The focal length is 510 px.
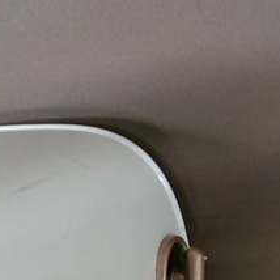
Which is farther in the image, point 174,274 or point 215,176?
point 215,176

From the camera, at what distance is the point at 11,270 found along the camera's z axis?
151mm

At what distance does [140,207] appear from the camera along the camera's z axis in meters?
0.210

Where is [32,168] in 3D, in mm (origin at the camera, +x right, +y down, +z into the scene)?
(-41, 11, 201)

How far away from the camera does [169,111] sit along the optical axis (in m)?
0.241

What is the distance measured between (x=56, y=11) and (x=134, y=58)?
0.042 metres

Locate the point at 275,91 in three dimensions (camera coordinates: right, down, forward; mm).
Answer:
(60, -22, 222)

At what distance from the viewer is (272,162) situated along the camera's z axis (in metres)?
0.230

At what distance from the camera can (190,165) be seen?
0.244m

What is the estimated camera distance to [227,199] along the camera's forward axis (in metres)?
0.242

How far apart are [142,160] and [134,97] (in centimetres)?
3.2

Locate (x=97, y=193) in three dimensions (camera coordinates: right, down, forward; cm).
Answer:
(-1.6, 2.1, 19.8)

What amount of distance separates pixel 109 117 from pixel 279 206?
93 millimetres

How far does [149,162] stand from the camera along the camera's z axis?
233mm

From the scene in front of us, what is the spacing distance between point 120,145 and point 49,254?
81 millimetres

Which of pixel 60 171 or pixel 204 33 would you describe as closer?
pixel 60 171

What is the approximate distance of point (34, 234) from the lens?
0.167 metres

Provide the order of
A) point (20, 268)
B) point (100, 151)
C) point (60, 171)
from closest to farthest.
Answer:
point (20, 268) → point (60, 171) → point (100, 151)

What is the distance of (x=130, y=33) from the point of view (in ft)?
0.780

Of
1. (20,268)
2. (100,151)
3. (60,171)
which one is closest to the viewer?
(20,268)

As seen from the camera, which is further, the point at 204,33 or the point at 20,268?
the point at 204,33

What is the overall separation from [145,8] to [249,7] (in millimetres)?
46

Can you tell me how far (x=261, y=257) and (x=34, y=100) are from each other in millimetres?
138
